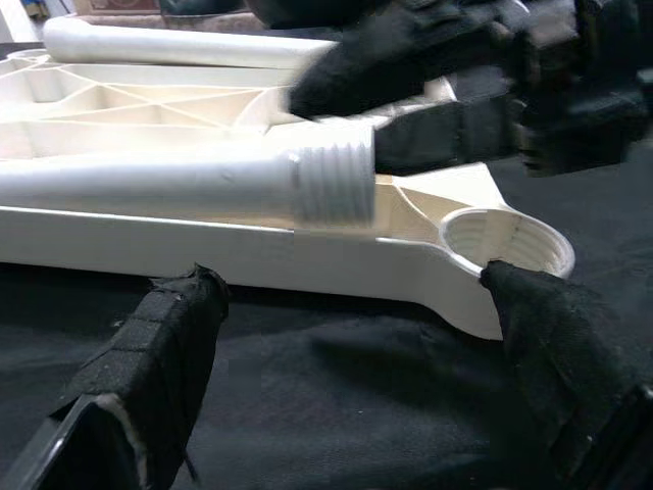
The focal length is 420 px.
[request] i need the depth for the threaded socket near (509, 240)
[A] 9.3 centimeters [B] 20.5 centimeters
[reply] B
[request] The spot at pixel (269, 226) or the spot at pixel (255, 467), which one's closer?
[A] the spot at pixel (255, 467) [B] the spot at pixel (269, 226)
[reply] A
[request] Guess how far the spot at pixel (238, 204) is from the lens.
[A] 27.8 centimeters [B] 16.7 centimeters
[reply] B
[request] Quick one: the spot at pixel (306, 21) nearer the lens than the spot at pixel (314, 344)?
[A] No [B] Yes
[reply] A
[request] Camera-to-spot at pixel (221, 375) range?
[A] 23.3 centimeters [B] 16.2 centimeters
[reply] B
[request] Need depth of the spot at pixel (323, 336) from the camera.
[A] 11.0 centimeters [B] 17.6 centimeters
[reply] B
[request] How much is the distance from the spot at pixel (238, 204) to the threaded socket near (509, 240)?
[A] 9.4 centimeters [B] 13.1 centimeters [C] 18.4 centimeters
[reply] B
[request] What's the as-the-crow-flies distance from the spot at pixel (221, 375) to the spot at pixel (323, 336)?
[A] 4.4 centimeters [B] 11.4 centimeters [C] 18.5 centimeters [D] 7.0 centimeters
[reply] A
